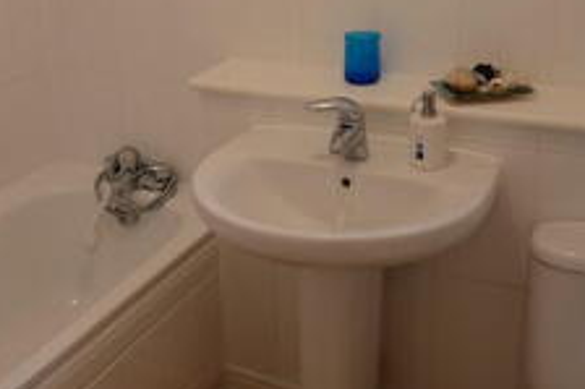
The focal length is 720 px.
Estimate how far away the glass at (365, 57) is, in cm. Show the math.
Edges: (362, 30), (362, 86)
Physical size ≈ 13.4 cm
Apparent size = 86 - 30 = 56 px
Distance = focal length · physical size / apparent size = 720 · 13.4 / 56 = 172.3 cm
